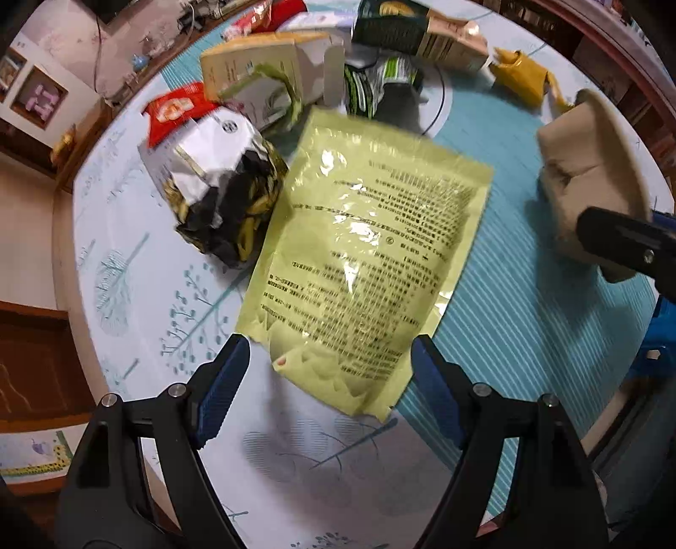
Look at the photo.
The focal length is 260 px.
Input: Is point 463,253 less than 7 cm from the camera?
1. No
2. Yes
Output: 1
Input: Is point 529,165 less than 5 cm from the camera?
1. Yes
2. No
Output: 2
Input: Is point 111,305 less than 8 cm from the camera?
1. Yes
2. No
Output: 2
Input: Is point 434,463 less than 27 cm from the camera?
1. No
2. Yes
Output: 2
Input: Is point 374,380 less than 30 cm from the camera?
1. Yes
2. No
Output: 1
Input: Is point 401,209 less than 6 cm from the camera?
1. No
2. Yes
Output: 1
